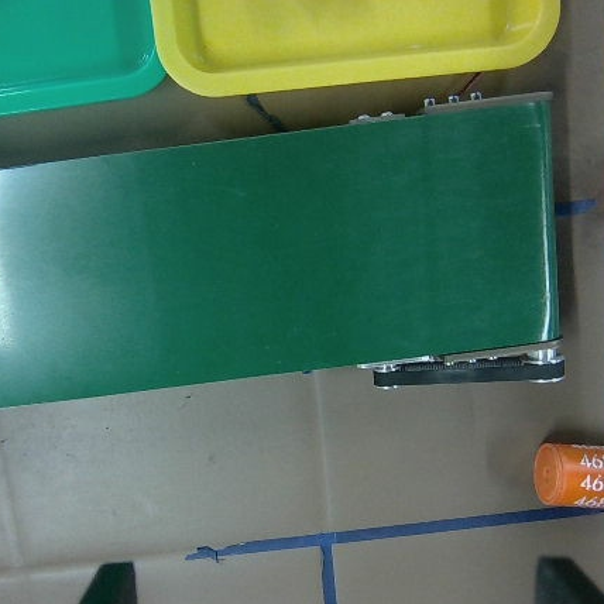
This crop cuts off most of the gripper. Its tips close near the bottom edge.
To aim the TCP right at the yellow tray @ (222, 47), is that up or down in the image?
Looks like up.
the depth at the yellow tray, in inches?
I'd say 17.7 inches.
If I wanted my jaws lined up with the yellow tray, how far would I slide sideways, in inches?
My estimate is 2.2 inches to the left.
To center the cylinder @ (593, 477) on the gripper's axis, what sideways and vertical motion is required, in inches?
Shift 8.5 inches to the right and 2.9 inches down.
